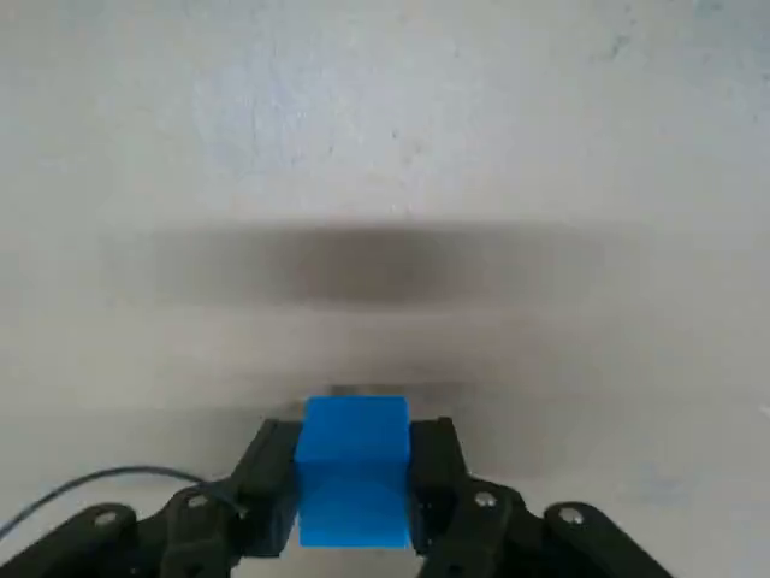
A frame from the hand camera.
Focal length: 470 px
> Give me the width of the blue magnetic block, please.
2.9 cm.
> If you measured the blue magnetic block with a tape, what would you get along its longest side?
4.3 cm.
> Camera-to-blue magnetic block range?
12.4 cm.
